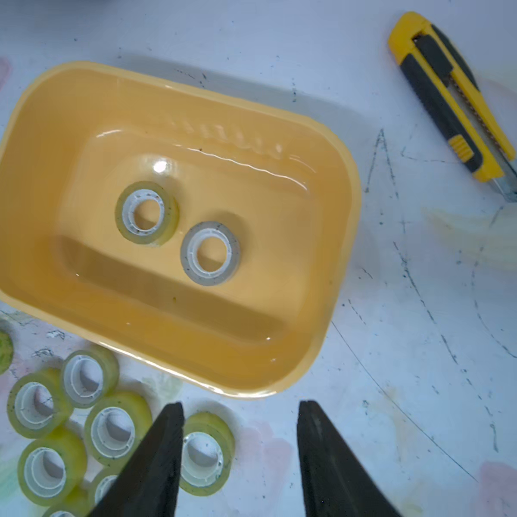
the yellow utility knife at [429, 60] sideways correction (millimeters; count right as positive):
141
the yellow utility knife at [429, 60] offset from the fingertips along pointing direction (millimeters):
191
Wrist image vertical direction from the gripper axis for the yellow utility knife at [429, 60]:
up
